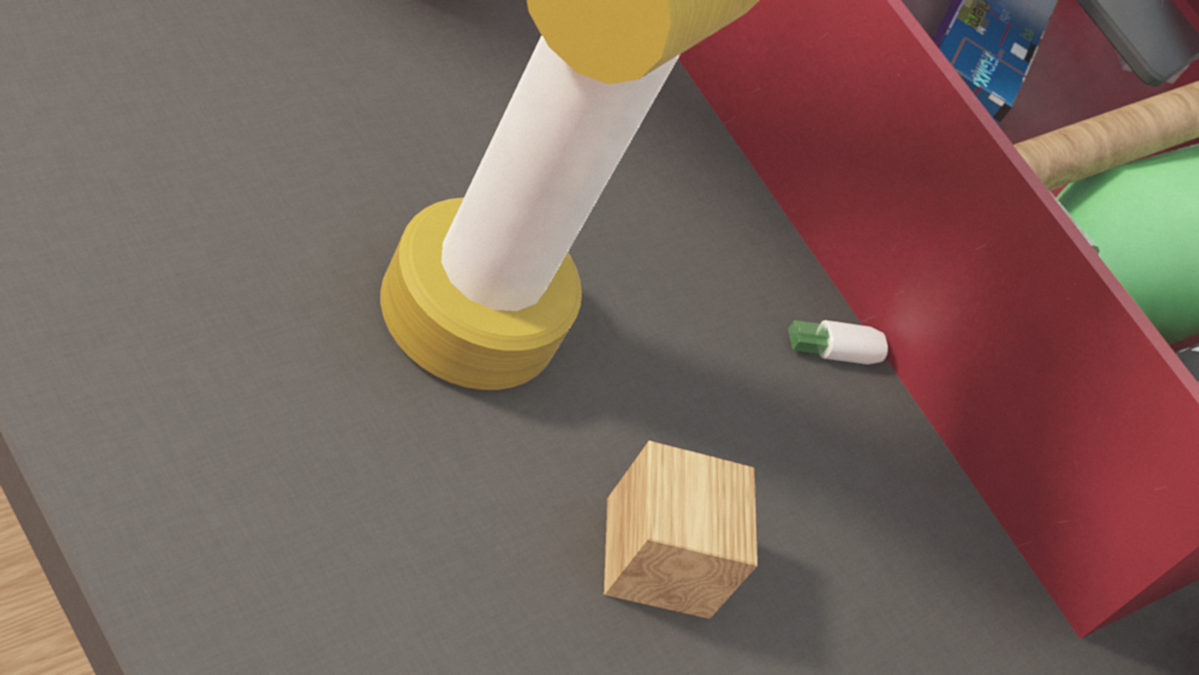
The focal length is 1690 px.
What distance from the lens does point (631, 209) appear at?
760mm

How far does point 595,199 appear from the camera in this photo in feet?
2.014

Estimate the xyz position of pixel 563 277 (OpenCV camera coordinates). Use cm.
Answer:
(-1.4, -2.4, 67.1)

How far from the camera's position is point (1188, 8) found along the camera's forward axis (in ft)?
3.420

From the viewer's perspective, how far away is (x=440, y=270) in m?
0.650

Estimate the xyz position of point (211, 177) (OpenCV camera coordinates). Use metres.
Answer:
(-0.156, -0.064, 0.681)

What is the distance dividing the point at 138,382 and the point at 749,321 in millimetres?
269

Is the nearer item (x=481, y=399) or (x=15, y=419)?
(x=15, y=419)

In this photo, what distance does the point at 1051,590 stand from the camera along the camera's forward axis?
2.344 feet

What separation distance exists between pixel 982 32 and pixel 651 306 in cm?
26.6

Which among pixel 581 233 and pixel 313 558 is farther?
pixel 581 233

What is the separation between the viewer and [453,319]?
2.095 ft

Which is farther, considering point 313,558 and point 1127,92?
point 1127,92

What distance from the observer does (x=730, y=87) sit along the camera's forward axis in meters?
0.808

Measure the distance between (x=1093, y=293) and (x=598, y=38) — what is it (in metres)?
0.246

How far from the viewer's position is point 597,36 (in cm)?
53.2

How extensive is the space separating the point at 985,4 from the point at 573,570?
1.380 feet
